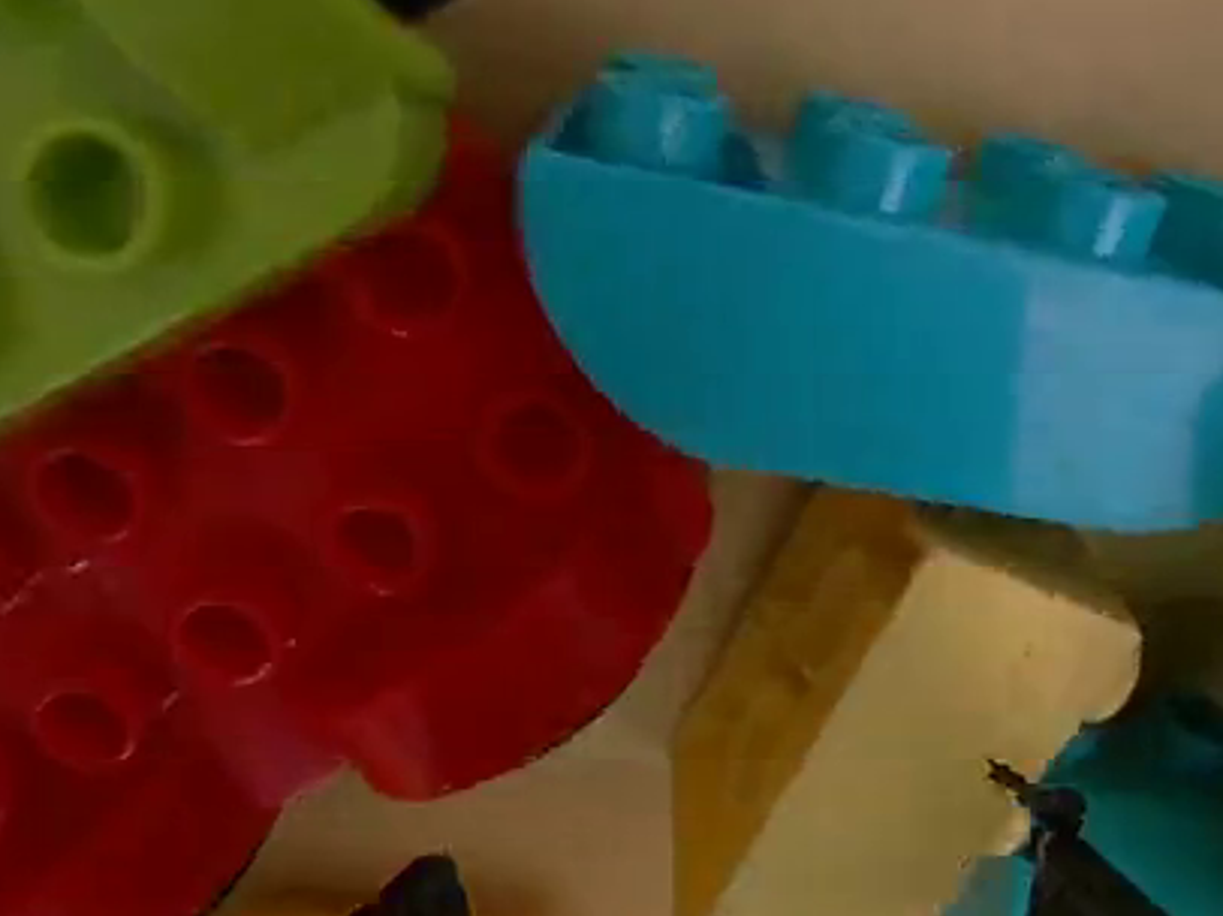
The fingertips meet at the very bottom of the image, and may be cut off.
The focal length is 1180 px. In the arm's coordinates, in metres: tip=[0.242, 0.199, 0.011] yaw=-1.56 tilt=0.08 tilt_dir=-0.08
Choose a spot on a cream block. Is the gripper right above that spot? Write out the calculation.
Cream block: at (914, 727)
Going straight down, the gripper lands at: (748, 857)
Gap right in the image: about 0.013 m
Gap up in the image: about 0.013 m
Image right, in the arm's axes = (cos(yaw), sin(yaw)) = (cos(-1.56), sin(-1.56)) = (0.011, -1.000)
Image up, in the arm's axes = (-sin(yaw), cos(yaw)) = (1.000, 0.011)
Move = gap right * image right + gap up * image up = 0.013 * (0.011, -1.000) + 0.013 * (1.000, 0.011) = (0.013, -0.013) m
New position = tip + move = (0.242, 0.199) + (0.013, -0.013) = (0.255, 0.186) m
Distance to move = sqrt(0.013^2 + (-0.013)^2) = 0.018 m
Lined up (within 0.02 m)? 0.018 < 0.02, so yes
